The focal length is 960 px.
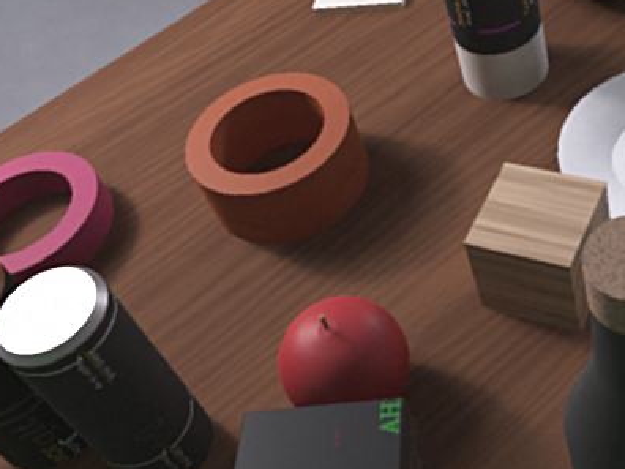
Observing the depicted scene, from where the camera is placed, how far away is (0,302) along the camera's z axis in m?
0.488

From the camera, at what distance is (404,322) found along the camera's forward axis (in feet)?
1.805

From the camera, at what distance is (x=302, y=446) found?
372mm

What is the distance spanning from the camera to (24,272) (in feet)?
2.100

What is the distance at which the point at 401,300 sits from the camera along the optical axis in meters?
0.561

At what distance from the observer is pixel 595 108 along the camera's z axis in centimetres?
59.2

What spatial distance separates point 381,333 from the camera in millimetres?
484

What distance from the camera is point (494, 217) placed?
0.502m

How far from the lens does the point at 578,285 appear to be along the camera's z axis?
487 mm

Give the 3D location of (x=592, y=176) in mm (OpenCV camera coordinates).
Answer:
(168, -35, 561)
